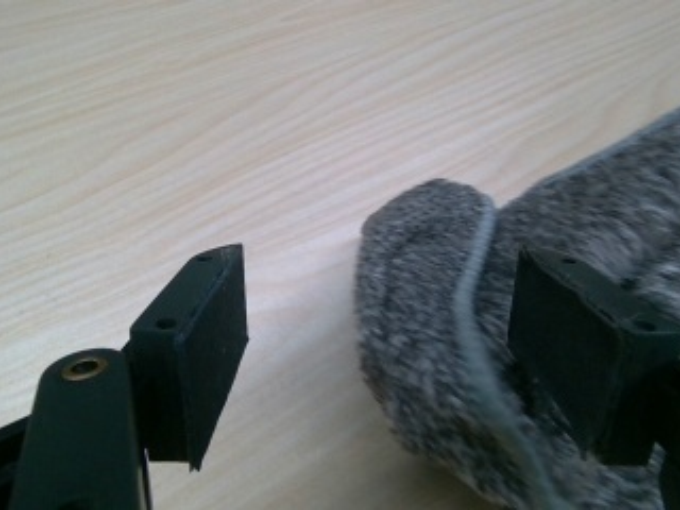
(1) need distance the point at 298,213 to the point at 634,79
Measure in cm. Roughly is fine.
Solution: about 22 cm
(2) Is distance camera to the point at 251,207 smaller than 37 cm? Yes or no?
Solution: yes
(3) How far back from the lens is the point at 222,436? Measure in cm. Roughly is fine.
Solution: about 16 cm
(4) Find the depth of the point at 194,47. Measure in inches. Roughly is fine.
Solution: about 11 in
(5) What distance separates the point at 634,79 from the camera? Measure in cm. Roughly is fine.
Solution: about 27 cm
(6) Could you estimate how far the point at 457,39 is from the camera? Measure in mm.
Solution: about 292 mm
